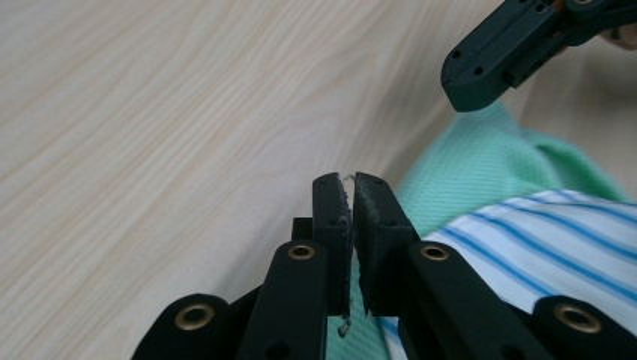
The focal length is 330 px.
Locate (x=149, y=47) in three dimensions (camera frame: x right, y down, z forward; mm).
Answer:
(-118, -93, 226)

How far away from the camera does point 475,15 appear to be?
249 millimetres

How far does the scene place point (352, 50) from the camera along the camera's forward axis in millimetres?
228

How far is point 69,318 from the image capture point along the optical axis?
14.4 centimetres

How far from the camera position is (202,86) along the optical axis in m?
0.21

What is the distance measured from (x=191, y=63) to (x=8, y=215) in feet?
0.43

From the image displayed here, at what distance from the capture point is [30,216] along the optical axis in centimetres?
16.6

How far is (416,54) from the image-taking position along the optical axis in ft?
0.75

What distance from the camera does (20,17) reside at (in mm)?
239

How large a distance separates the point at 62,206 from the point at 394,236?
0.591 feet

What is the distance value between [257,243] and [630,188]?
0.21 m

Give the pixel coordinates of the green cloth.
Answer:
[480, 161]

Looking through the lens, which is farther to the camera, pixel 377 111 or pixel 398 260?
pixel 377 111

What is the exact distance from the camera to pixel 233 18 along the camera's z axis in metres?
0.24

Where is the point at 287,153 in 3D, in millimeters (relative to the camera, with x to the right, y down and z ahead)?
(-18, -15, 186)

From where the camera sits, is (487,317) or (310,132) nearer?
(487,317)

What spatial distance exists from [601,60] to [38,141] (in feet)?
1.21

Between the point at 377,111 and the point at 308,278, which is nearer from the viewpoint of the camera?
the point at 308,278
